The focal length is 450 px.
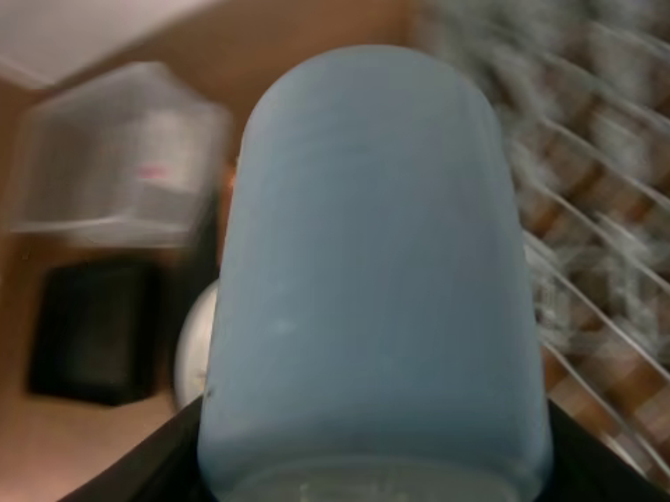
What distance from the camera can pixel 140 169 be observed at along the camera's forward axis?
492mm

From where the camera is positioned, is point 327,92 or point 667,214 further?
point 667,214

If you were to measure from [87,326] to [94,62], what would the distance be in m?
0.522

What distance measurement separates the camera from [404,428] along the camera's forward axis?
6.3 centimetres

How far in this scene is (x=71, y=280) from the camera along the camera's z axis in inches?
28.43

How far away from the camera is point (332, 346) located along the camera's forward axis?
6.9cm

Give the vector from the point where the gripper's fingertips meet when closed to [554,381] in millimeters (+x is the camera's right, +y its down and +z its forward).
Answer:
(139, 52, 194)

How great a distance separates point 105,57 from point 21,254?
0.397 metres

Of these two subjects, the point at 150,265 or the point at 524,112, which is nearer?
the point at 524,112

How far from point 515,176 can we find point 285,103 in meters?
0.274

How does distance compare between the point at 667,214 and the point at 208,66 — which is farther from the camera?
the point at 208,66

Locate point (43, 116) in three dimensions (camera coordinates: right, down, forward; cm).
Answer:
(-43.8, -20.4, 70.7)

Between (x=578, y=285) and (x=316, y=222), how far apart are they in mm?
265

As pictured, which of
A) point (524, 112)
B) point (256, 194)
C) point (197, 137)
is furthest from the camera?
point (197, 137)

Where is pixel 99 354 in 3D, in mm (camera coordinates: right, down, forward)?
(-318, 141, 635)

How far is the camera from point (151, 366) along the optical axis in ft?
1.830

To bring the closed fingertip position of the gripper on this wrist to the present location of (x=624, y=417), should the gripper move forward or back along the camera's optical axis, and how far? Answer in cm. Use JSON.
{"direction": "forward", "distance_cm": 16.7}

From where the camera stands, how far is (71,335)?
69.0 centimetres

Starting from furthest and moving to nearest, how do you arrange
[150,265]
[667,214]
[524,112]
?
[150,265] > [524,112] > [667,214]

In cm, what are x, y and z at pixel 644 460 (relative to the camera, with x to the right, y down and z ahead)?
(17.8, 12.1, 24.7)

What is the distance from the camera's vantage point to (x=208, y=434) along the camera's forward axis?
0.074 meters

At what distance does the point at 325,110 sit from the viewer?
88mm

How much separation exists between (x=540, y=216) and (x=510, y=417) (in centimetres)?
28.0

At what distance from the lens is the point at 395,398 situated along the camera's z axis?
64 mm

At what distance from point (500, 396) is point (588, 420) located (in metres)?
0.261

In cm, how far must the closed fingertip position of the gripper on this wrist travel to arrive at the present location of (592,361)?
24.3

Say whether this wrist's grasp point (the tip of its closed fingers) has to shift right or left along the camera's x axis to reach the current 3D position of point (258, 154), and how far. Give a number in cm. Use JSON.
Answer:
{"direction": "left", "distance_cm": 2.1}
